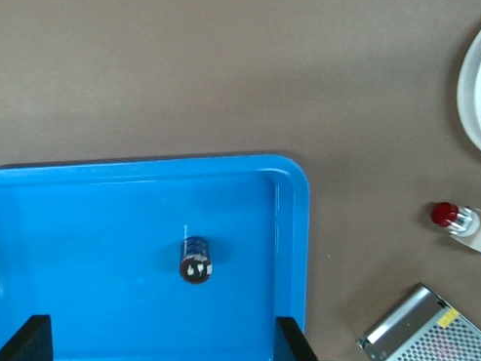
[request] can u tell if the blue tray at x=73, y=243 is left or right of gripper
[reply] Left
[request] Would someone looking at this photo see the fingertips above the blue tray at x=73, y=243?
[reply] No
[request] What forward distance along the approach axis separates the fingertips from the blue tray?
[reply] 22.0 centimeters
